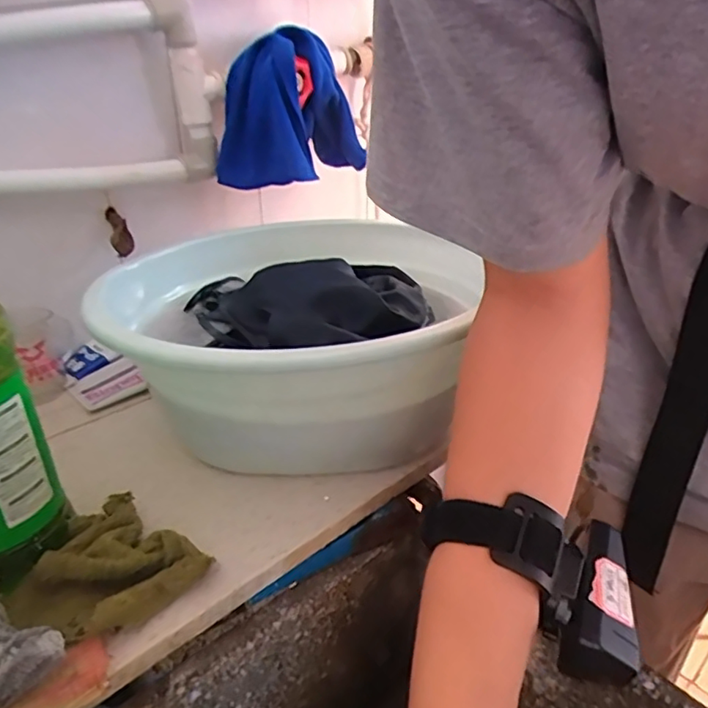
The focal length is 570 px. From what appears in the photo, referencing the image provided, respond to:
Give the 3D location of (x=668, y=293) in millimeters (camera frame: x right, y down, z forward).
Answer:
(194, -37, 352)

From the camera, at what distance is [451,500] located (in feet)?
0.90

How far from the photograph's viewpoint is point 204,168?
26.33 inches

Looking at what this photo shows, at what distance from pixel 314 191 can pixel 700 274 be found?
58.3cm

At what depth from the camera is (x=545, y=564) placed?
254 mm

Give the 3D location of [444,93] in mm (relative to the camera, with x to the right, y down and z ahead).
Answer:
(40, -115, 251)

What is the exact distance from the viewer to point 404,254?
2.083 ft

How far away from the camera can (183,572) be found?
1.169ft

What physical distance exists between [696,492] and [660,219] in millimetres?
182

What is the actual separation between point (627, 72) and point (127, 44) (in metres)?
0.73

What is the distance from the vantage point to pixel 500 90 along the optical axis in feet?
0.75

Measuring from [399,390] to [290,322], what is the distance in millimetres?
131

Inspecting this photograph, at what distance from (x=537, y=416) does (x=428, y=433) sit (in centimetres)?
18.0

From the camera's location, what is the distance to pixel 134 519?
40.0 centimetres

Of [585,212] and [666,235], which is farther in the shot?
[666,235]

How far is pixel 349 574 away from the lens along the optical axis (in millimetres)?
422

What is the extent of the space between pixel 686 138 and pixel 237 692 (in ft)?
1.31

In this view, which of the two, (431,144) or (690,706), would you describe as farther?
(690,706)

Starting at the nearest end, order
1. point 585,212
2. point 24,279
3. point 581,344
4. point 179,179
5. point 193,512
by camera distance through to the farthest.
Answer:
point 585,212
point 581,344
point 193,512
point 24,279
point 179,179

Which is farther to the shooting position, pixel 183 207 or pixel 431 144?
pixel 183 207

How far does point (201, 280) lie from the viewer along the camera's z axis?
0.60 meters

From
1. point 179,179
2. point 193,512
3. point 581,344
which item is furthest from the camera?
point 179,179

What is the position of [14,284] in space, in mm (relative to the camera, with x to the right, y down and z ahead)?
(-347, -71, 584)
